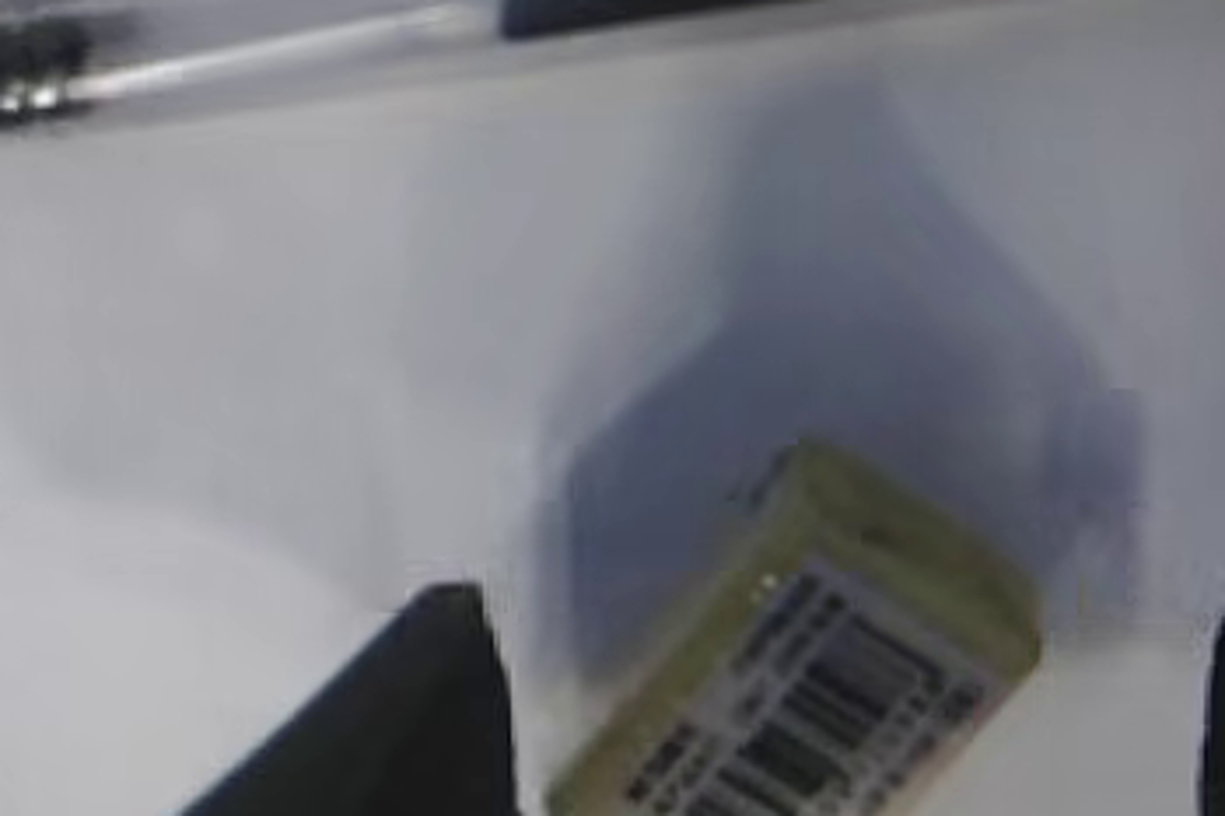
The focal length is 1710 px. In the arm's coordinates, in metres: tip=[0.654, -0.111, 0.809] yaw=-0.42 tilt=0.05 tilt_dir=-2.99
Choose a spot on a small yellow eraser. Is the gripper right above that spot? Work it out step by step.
Small yellow eraser: pixel (796, 744)
Spot straight below the gripper: (844, 625)
Offset right in the picture ≈ -0.003 m
Offset up in the picture ≈ -0.007 m
Picture right, in the arm's axes = (cos(yaw), sin(yaw)) = (cos(-0.42), sin(-0.42)) = (0.913, -0.408)
Picture up, in the arm's axes = (-sin(yaw), cos(yaw)) = (0.408, 0.913)
Move = offset right · picture right + offset up · picture up = -0.003 · (0.913, -0.408) + (-0.007) · (0.408, 0.913) = (-0.006, -0.005) m
New position = tip + move = (0.654, -0.111) + (-0.006, -0.005) = (0.648, -0.116) m
Distance to move = √((-0.006)² + (-0.005)²) = 0.008 m
Lined up (within 0.02 m)? 0.008 < 0.02, so yes
